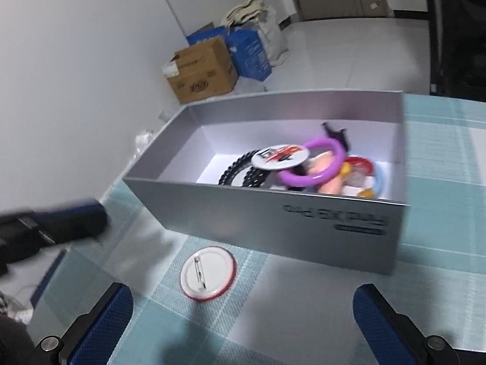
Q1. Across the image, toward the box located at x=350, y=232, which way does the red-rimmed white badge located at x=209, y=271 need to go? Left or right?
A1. Right.

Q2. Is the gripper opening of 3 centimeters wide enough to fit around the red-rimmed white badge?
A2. Nope.

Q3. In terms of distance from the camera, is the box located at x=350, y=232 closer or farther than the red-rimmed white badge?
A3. Closer.

